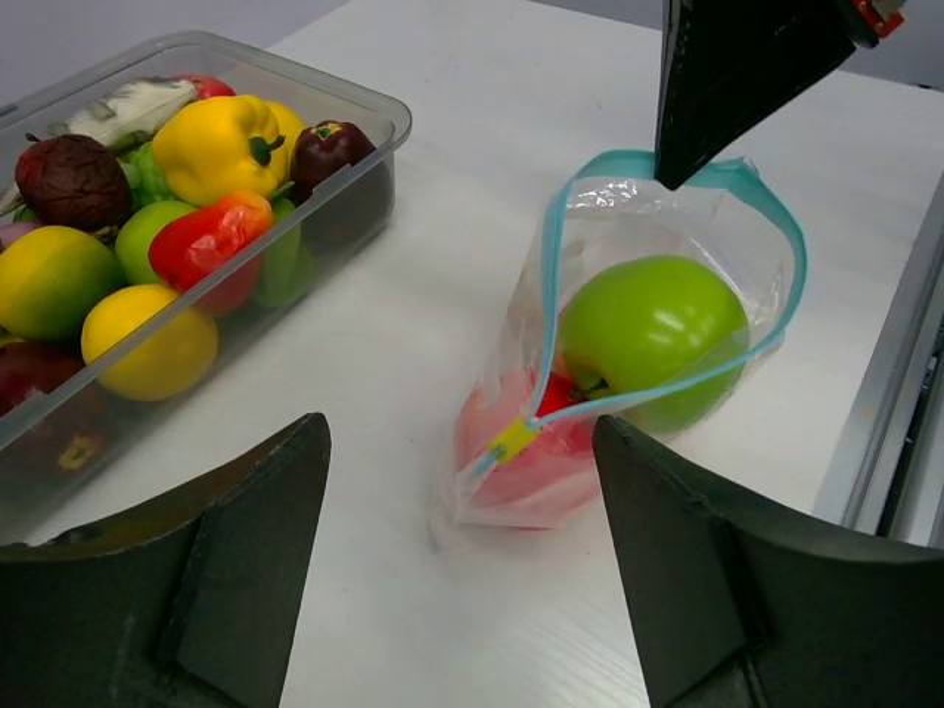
**Question:** A stop to keep the red fruit at (198, 242) from being shoved away by the gripper should go on which side of the red fruit at (198, 242), left or right, in the camera's view?
**Answer:** Left.

**Question:** Which side edge of the frame is the red fruit at (198, 242) closest to: left or right?
**Answer:** Left.

**Question:** With focus locked on the apple at (654, 320), does the red fruit at (198, 242) sit in front of the focus or behind the focus?
**Answer:** Behind the focus.

**Question:** First claim: the apple at (654, 320) is not nearer the camera than the red fruit at (198, 242). Second claim: the red fruit at (198, 242) is not nearer the camera than the apple at (654, 320). Which is mistaken, the first claim or the second claim?
**Answer:** The first claim.

